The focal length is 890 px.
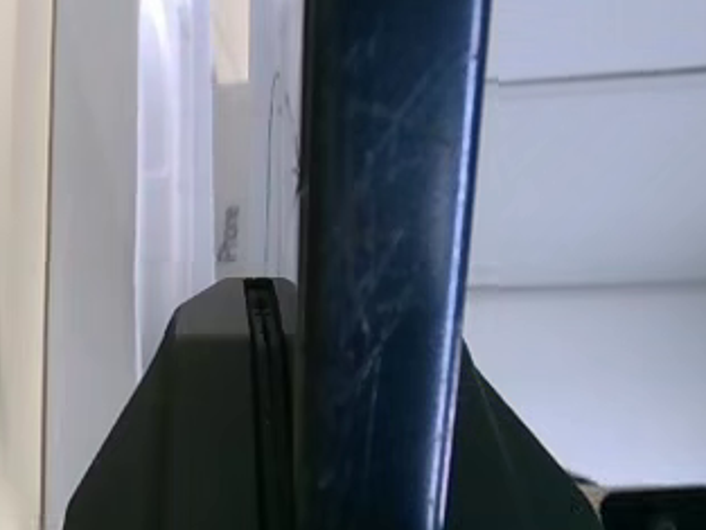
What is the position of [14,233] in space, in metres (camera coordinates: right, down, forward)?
(-0.081, -0.008, 0.205)

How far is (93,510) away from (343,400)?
0.021m

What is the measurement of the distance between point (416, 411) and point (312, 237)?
0.013 m

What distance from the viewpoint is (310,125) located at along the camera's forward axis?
0.058m

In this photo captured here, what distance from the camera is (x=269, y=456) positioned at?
0.067 meters

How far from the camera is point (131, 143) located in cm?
22.8

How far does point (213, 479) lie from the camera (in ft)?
0.213

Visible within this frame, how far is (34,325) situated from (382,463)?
178 millimetres

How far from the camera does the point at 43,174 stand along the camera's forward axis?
22.7 centimetres

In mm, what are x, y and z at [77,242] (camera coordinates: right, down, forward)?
(-70, -6, 221)

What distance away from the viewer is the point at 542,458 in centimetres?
7.4

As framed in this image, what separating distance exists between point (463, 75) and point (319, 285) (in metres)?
0.016

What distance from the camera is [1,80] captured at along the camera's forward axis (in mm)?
199

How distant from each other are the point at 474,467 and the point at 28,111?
0.181 metres

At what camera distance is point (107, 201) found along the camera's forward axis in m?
0.223

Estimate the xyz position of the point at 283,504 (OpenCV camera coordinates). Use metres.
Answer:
(-0.005, 0.017, 0.065)

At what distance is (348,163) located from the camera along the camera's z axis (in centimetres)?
5.8

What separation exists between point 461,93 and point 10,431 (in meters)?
0.174
